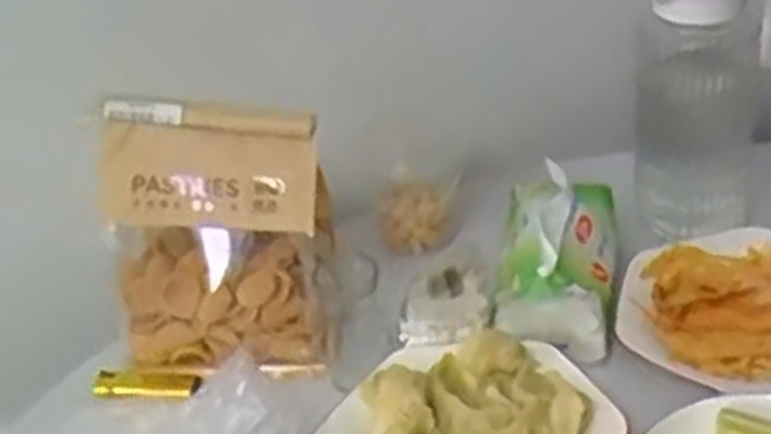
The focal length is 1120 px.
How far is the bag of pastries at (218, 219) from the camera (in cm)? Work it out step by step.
Edges: (203, 102), (203, 376)
Actual span ≈ 20.9 cm
Span in pixels = 376 − 102 = 274 px
Depth = focal length × actual span ÷ span in pixels = 1120 × 20.9 ÷ 274 = 85.4 cm
